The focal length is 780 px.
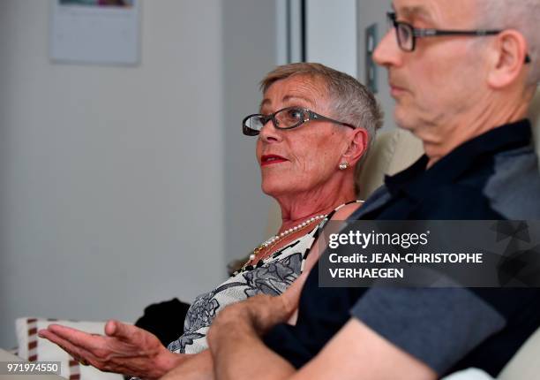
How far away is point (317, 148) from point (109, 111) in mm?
1963

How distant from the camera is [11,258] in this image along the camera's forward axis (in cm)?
358

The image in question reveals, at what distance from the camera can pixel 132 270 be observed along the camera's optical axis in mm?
3672

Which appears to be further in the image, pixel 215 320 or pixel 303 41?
pixel 303 41

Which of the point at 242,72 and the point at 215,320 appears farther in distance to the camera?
the point at 242,72

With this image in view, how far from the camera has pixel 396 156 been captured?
1.79m

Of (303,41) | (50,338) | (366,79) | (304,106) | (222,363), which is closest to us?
(222,363)

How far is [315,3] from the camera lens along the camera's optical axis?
324 cm

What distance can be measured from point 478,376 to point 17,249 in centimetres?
302

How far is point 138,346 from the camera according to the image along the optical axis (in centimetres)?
138

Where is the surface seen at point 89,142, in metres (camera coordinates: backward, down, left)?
(-3.63, -0.22, 0.84)

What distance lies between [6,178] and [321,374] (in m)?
2.97

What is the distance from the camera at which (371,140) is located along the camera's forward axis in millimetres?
1950

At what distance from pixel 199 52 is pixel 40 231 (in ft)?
3.68

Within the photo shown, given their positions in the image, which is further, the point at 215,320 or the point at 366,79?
the point at 366,79

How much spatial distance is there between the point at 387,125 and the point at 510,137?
1.41 meters

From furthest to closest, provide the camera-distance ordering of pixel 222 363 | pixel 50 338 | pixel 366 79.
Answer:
pixel 366 79 > pixel 50 338 > pixel 222 363

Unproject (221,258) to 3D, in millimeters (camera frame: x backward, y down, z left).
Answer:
(-3740, 327, 230)

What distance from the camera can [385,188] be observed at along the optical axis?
117 cm

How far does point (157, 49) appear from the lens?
3.70 meters

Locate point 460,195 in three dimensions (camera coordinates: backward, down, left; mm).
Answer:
(-960, 7, -234)

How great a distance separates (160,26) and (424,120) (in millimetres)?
2797

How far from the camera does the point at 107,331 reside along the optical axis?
1.30 metres
